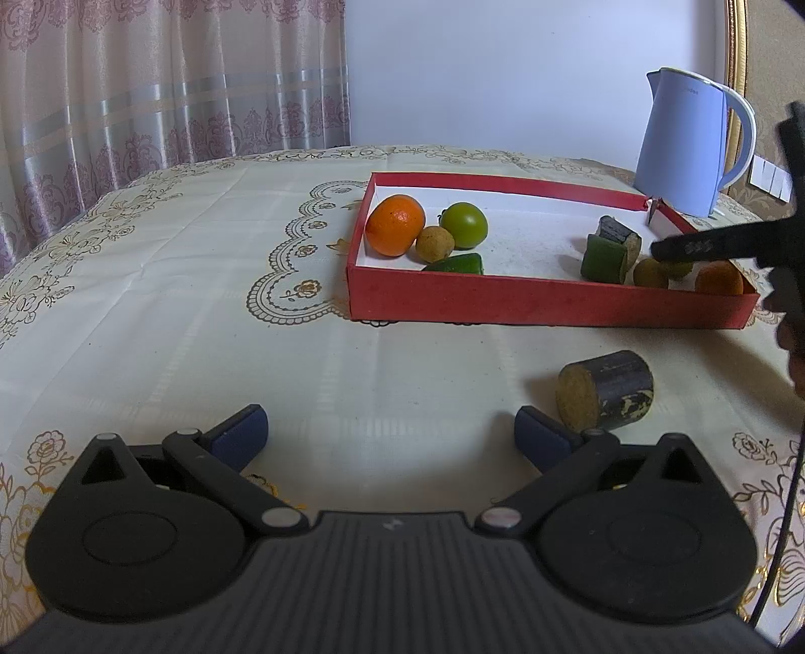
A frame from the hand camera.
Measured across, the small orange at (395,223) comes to 3.4 cm.
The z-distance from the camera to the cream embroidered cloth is 23.2 cm.
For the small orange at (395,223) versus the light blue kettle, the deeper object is the light blue kettle.
